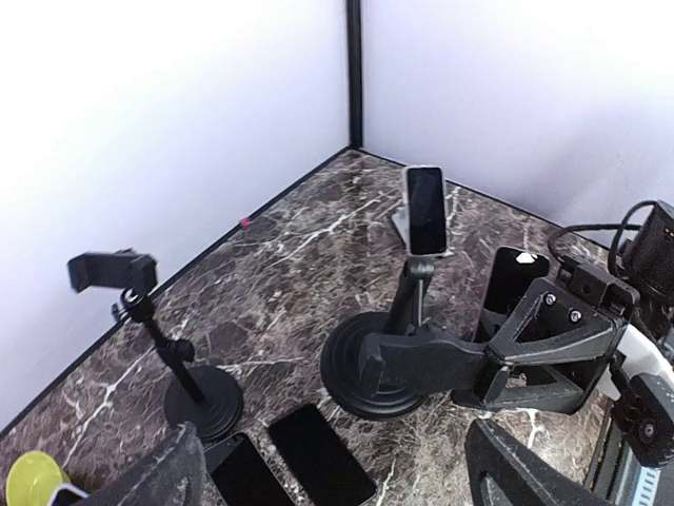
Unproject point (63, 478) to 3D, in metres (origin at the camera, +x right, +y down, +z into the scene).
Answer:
(-0.337, 0.285, 0.311)

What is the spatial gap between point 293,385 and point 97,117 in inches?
18.00

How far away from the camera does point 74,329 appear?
48.7cm

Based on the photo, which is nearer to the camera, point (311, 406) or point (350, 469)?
point (350, 469)

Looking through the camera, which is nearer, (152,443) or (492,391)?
(492,391)

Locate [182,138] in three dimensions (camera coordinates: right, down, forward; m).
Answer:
(-0.238, -0.189, 0.540)

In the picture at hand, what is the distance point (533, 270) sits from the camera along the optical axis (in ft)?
1.20

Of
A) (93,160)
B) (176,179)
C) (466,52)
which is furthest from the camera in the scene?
(466,52)

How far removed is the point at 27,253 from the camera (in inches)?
15.15

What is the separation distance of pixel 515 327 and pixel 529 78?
621mm

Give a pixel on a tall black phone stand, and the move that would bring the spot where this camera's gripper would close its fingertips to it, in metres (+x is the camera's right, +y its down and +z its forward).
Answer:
(158, 337), offset (-0.172, 0.030, 0.236)

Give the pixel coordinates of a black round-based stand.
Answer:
(342, 361)

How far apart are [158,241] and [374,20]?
660mm

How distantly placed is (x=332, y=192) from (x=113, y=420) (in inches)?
23.44

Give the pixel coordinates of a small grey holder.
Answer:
(400, 225)

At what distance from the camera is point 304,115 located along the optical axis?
758 millimetres

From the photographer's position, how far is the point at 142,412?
42.8 cm

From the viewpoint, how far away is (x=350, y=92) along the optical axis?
0.85 metres

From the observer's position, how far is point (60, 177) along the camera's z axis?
1.292ft

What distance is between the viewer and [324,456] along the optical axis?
0.38 meters
